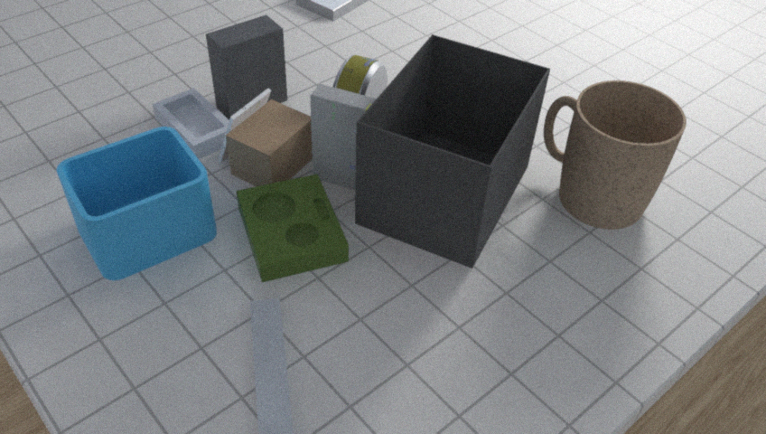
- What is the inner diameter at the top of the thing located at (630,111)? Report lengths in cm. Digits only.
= 9.1
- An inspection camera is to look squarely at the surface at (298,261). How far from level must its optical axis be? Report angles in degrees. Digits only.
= 0
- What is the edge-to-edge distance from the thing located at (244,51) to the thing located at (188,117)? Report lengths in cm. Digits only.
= 1.1
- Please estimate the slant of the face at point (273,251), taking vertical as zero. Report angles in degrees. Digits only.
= 90
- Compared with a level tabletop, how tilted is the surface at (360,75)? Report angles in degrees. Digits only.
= 21
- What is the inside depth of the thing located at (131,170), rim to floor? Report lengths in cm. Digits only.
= 6.9
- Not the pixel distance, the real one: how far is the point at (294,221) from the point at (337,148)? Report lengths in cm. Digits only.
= 8.6
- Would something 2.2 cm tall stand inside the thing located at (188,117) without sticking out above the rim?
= No
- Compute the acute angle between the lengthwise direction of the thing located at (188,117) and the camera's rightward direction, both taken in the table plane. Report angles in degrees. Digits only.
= 50
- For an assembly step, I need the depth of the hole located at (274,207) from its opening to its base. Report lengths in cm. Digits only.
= 0.5
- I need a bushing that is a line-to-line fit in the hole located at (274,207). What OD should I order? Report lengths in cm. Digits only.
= 4.0
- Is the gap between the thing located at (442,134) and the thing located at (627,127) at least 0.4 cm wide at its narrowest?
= Yes
